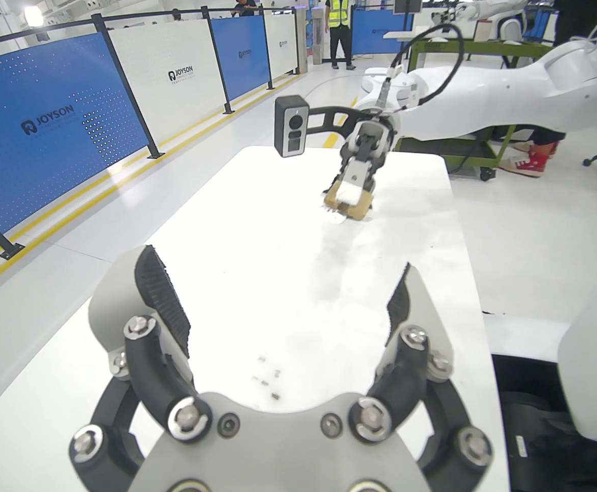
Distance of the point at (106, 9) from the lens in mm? Approximately 3352 mm.
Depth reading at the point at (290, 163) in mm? Roughly 686 mm from the viewpoint.
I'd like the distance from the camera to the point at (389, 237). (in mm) The camera is 447 mm from the point at (389, 237).
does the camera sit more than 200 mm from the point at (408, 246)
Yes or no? yes
